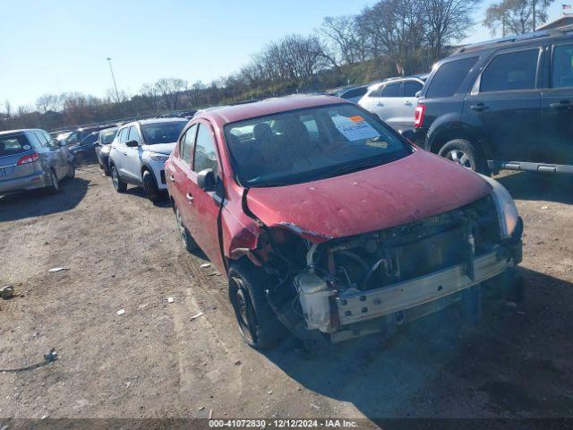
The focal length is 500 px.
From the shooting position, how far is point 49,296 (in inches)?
235

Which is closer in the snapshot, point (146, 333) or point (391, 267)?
point (391, 267)

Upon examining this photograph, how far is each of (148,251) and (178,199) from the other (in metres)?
1.45

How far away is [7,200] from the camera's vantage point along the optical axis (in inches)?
548

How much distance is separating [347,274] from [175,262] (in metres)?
3.73

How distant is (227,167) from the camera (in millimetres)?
4223

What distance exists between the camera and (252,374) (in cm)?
370

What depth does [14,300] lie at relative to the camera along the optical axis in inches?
237

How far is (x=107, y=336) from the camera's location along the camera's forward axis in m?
4.71

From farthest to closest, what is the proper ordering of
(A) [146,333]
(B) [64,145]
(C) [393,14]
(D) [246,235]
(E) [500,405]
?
(C) [393,14] → (B) [64,145] → (A) [146,333] → (D) [246,235] → (E) [500,405]

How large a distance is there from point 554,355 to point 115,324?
3.86m

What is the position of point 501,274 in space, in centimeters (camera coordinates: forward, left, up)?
(379, -165, -45)

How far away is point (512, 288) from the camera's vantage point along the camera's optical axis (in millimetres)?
3873

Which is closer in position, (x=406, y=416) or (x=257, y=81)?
(x=406, y=416)

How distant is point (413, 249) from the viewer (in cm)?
330

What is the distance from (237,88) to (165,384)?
158 ft

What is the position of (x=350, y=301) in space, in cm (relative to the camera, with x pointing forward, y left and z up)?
(306, -39, -53)

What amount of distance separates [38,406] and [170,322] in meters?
1.36

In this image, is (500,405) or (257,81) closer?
(500,405)

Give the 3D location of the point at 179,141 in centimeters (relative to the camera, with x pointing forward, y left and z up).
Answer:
(619, 133, 91)

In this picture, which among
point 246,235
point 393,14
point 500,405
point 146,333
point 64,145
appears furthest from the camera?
point 393,14

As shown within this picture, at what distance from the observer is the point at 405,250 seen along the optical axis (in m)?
3.28

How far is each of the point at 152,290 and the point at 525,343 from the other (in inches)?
152
